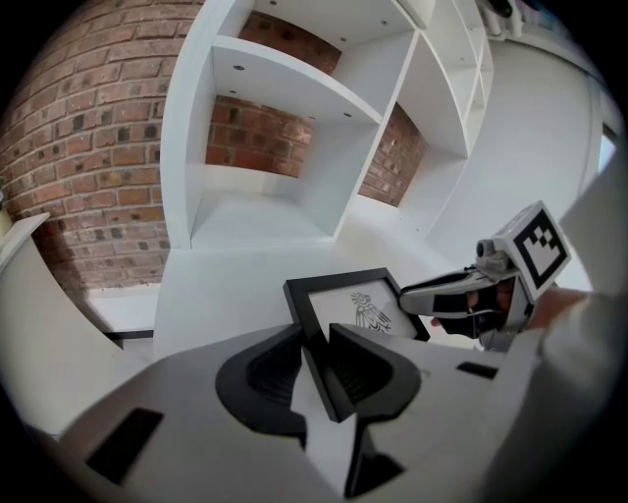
When pixel (219, 262) and pixel (324, 322) are compared by camera distance, the farther is pixel (219, 262).
Pixel (323, 268) appears at a camera distance of 24 cm.
From the camera, pixel (442, 194) is more distant than pixel (278, 158) by 18 cm.
Along the camera's viewing axis, pixel (203, 204) is 26 cm out.
In camera coordinates, pixel (412, 297) has a depth of 15 cm.
